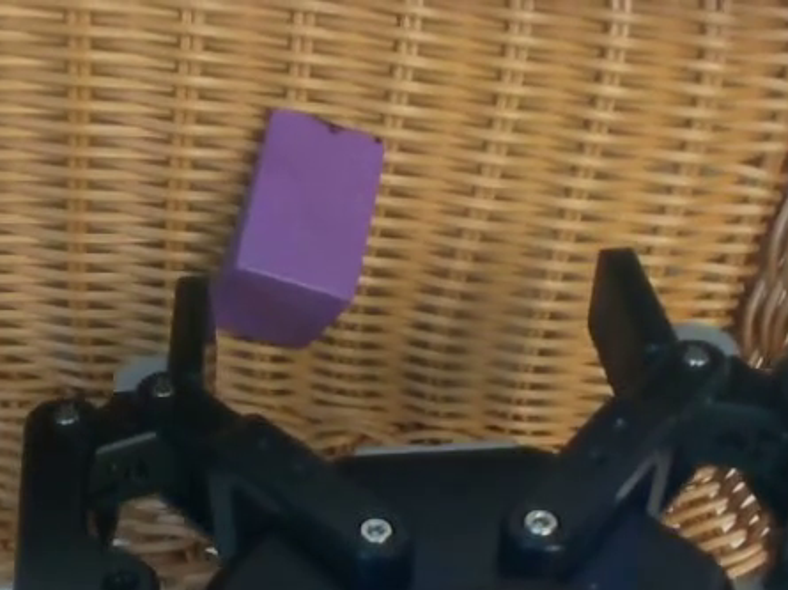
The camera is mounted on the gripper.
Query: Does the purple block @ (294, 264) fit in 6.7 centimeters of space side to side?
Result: Yes
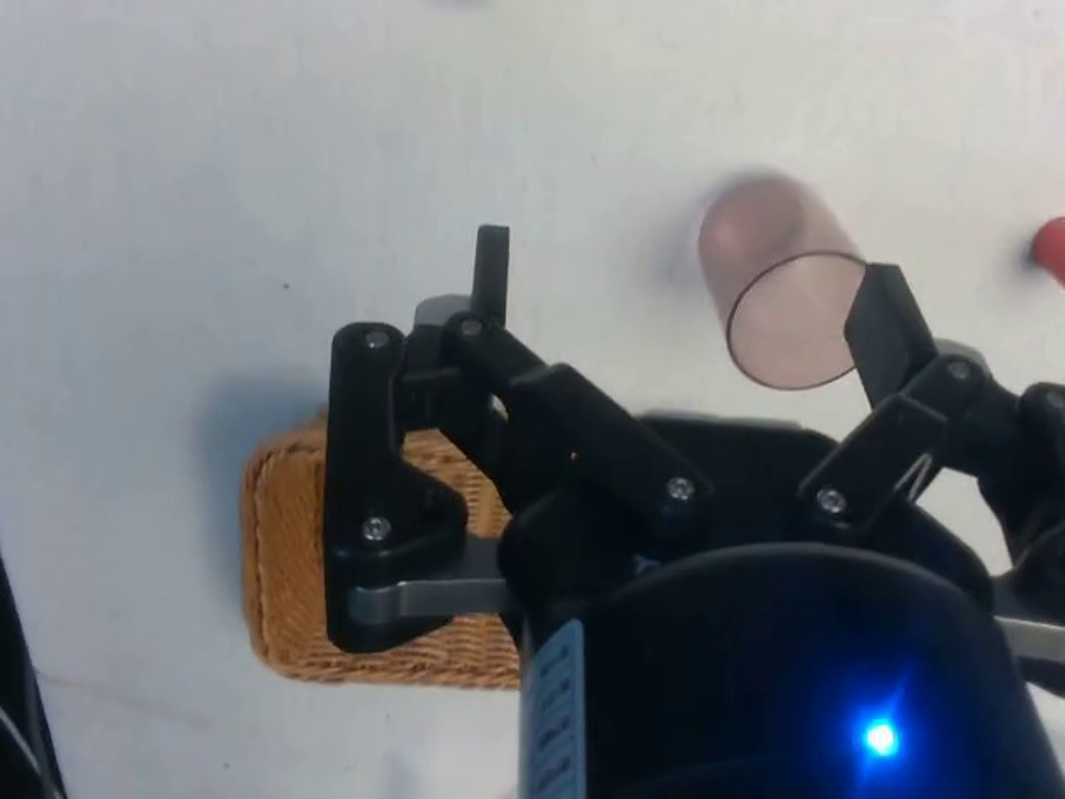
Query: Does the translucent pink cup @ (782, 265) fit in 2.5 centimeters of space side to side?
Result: No
